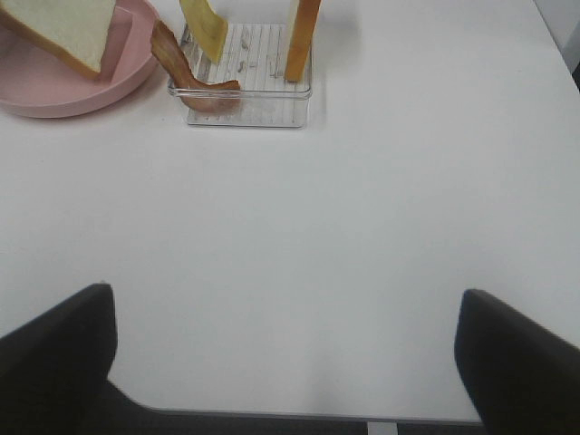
[INFO] fingertip-to-yellow cheese slice at pixel [208, 27] lateral offset: 80 mm to the left.
[INFO] the yellow cheese slice at pixel [208, 27] distance to camera: 498 mm.
[INFO] the orange-brown crust at pixel [6, 20] left/right of gripper: Left.
